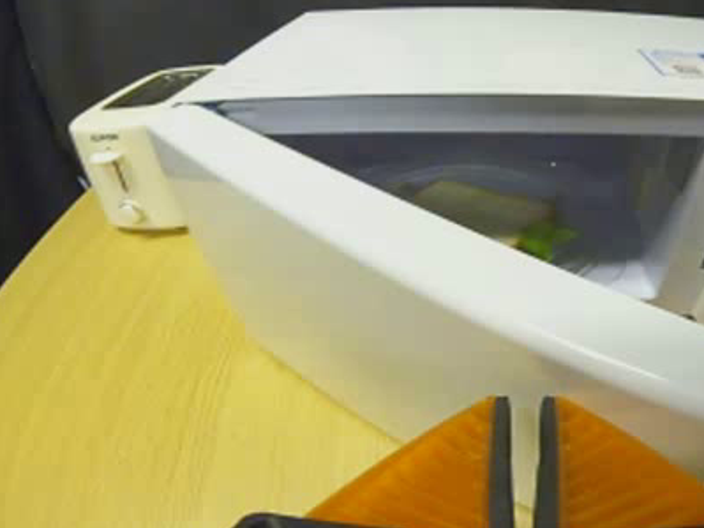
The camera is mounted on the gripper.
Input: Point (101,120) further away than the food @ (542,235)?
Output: yep
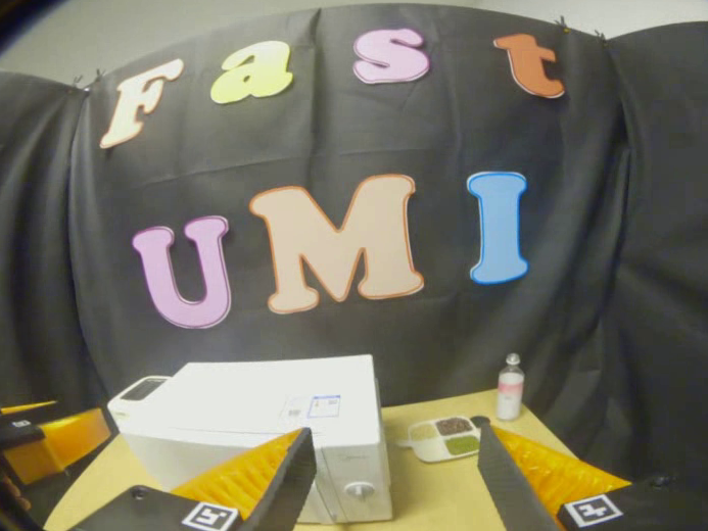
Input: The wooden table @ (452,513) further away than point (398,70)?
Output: nope
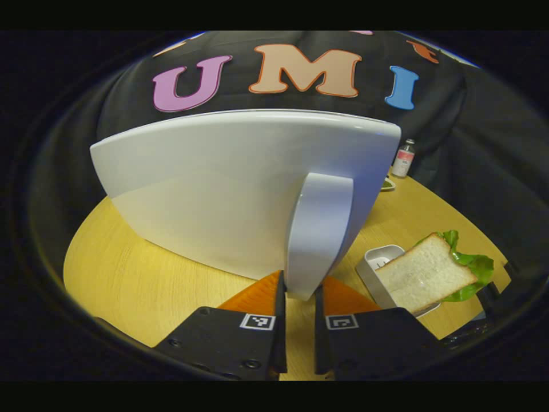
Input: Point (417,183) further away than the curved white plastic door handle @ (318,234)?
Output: yep
